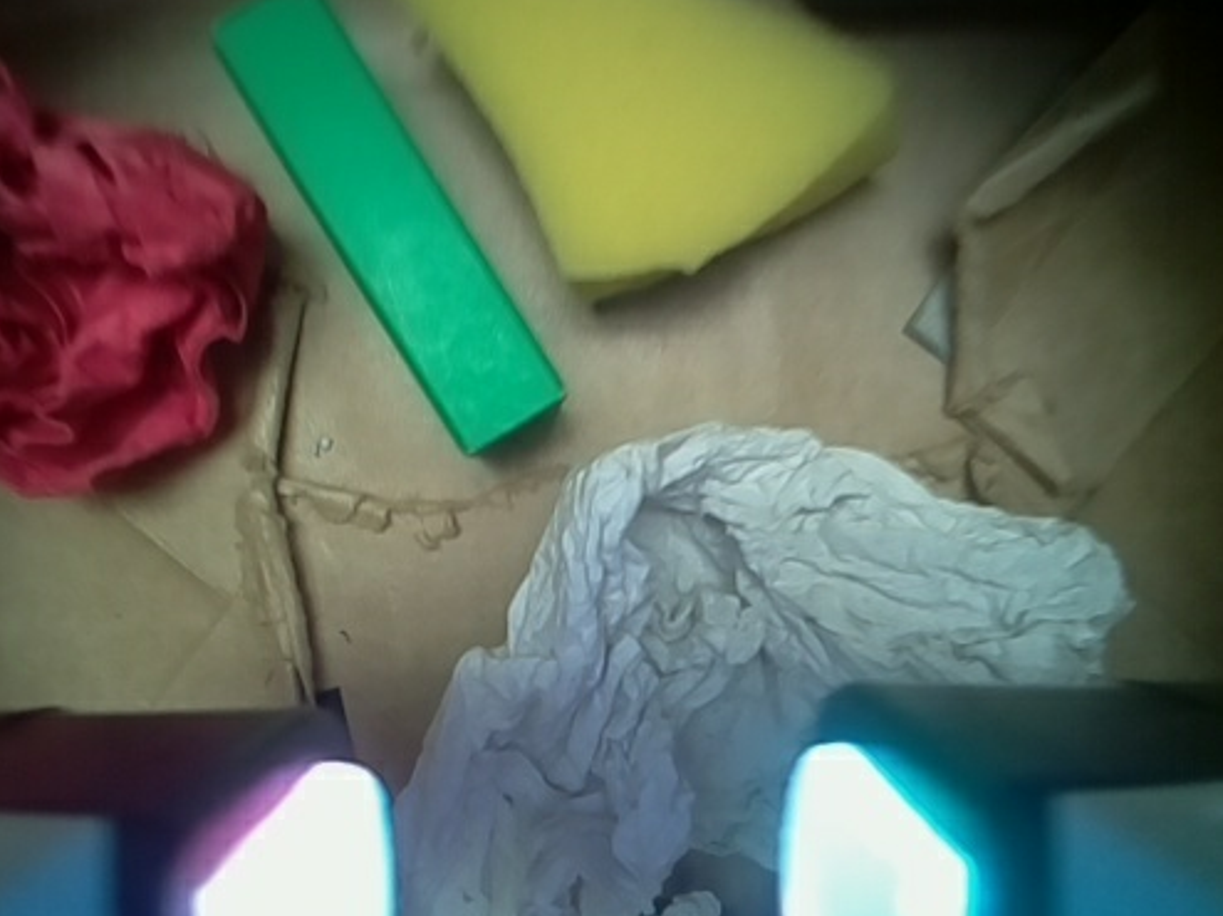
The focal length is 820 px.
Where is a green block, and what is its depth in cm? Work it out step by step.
Location: (384, 211)
Opposite edges: (254, 1), (519, 428)
Apparent span = sqrt((519 - 254)^2 + (428 - 1)^2) = 503 px
True span ≈ 6.3 cm
Distance from the camera = focal length * true span / apparent span = 820 * 6.3 / 503 = 10.3 cm
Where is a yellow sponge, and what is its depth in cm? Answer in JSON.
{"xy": [632, 92], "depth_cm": 9.8}
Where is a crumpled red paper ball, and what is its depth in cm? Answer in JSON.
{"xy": [25, 266], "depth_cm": 9.7}
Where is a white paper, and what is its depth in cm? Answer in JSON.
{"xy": [731, 711], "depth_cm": 10.6}
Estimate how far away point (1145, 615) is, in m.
0.118
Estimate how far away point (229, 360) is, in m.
0.127
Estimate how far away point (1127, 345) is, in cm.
11.6
